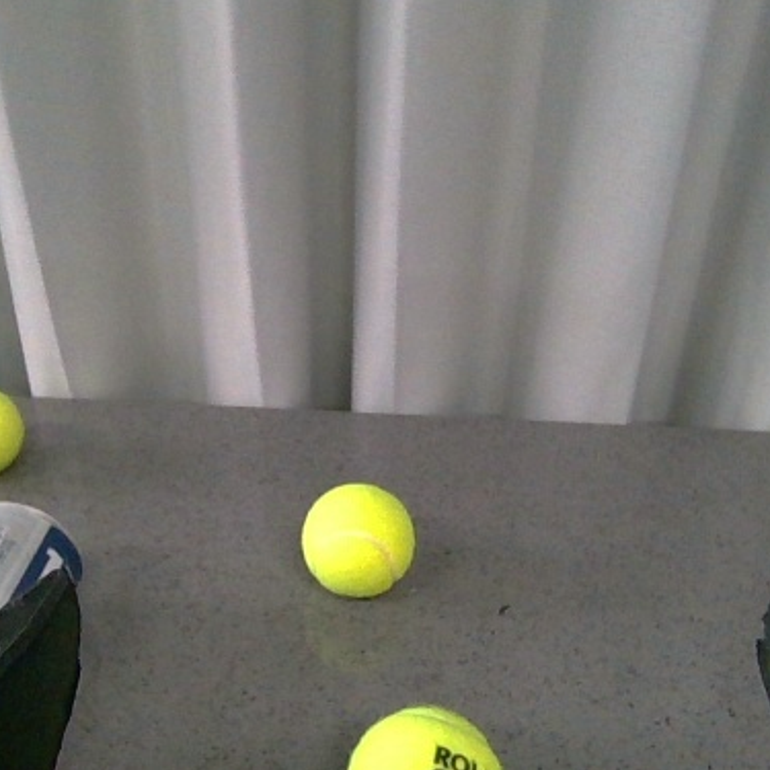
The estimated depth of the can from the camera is 42 centimeters.
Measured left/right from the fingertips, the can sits 18 centimeters to the left.
